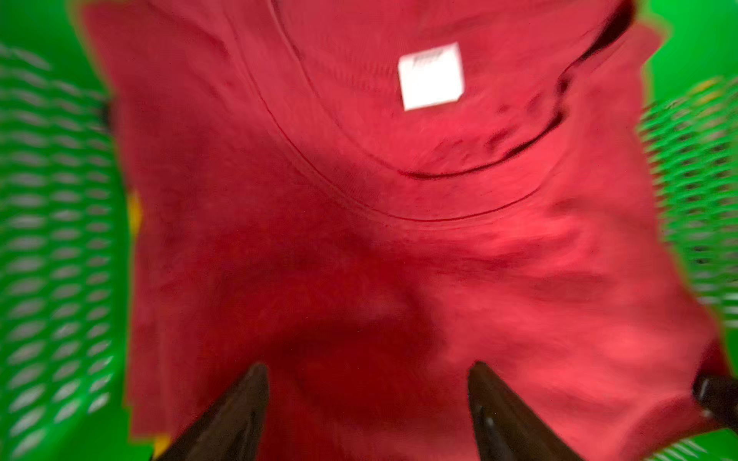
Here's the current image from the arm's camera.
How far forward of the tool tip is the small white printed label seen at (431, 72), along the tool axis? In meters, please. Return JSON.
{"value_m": 0.070}
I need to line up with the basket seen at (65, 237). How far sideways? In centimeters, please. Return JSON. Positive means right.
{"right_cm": -11.9}
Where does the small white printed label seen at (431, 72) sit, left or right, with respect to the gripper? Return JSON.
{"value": "right"}
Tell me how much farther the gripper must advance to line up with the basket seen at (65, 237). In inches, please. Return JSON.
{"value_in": 1.1}
